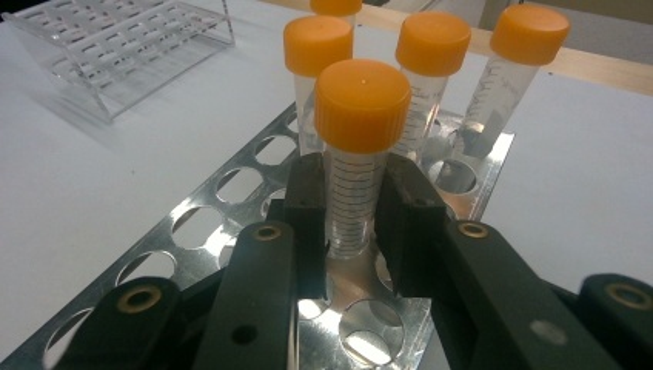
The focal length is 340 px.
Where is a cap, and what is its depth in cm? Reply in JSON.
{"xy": [433, 34], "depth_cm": 9.7}
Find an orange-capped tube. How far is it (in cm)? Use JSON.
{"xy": [361, 87], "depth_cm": 6.7}
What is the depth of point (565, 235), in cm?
19.8
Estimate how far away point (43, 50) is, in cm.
29.7
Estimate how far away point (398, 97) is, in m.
0.065
